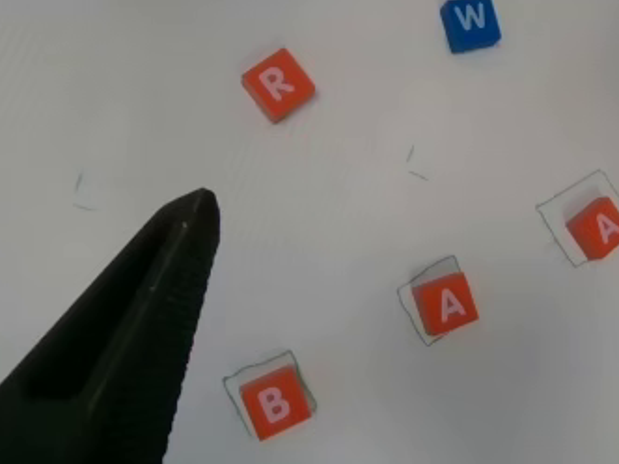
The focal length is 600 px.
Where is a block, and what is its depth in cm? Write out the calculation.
Pixel: (468, 12)
Edge pixels: (446, 29), (495, 17)
Size in pixels = √((495 - 446)² + (29 - 17)²) = 50 px
Physical size ≈ 3.2 cm
Distance from the camera = focal length × physical size / size in pixels = 600 × 3.2 / 50 = 38.4 cm
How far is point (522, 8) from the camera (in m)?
0.397
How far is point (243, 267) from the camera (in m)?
0.335
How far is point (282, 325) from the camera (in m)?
0.337
